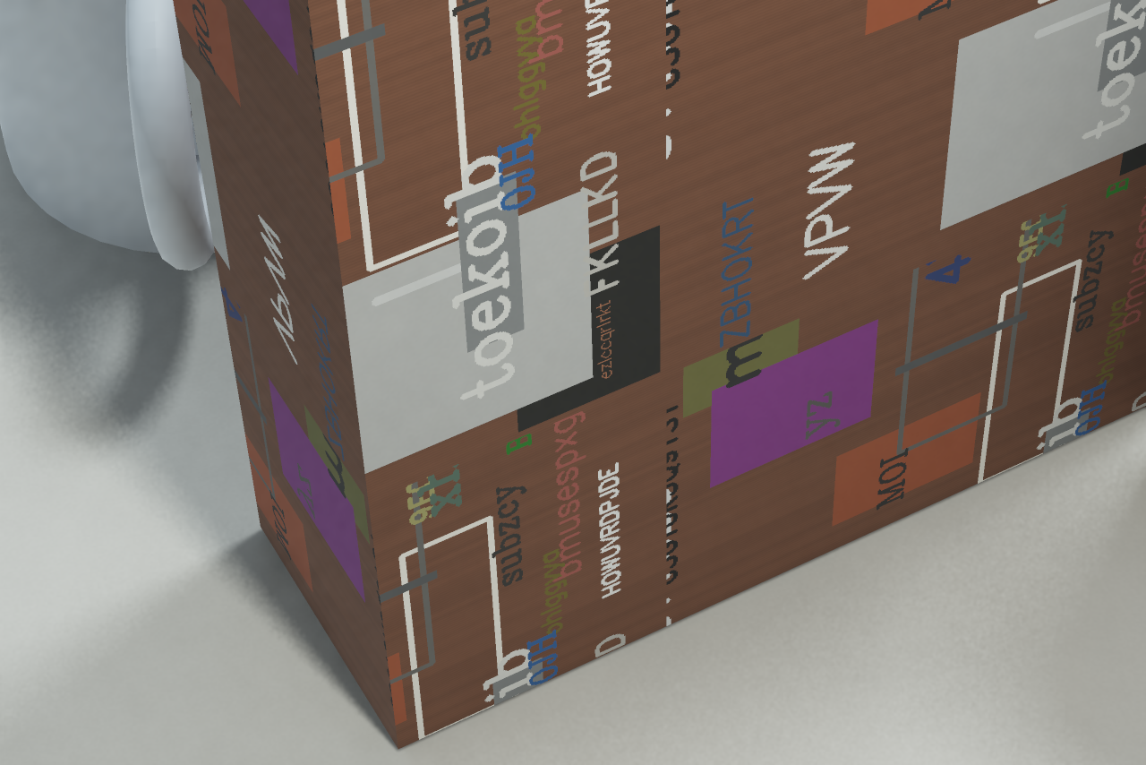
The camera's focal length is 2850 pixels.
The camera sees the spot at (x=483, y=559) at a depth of 44 cm.
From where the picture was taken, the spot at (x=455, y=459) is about 42 cm away.
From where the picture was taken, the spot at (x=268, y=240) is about 41 cm away.
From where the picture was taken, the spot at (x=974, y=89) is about 43 cm away.
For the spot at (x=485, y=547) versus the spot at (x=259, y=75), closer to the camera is the spot at (x=259, y=75).
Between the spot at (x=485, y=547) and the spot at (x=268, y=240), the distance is 6 cm.
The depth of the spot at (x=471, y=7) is 36 cm.
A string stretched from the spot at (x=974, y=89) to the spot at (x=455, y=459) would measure 9 cm.
